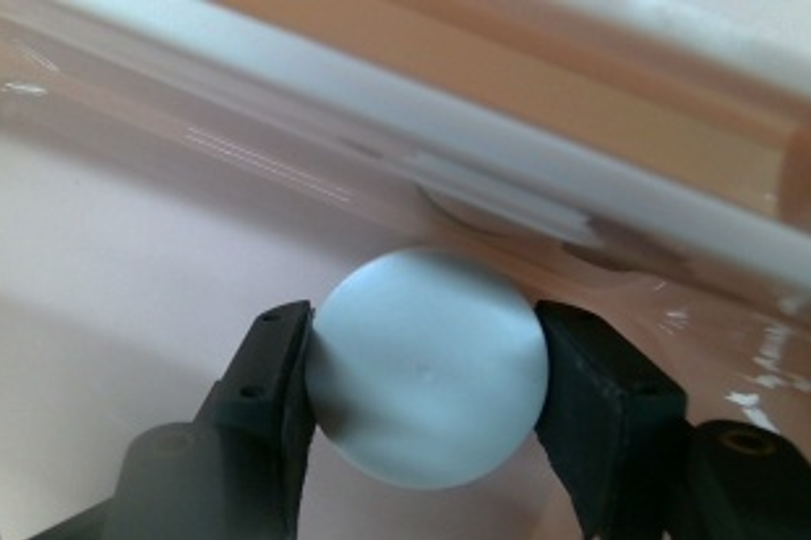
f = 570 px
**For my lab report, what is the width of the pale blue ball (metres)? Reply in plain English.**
Close to 0.038 metres.

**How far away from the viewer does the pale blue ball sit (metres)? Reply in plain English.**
Roughly 0.087 metres.

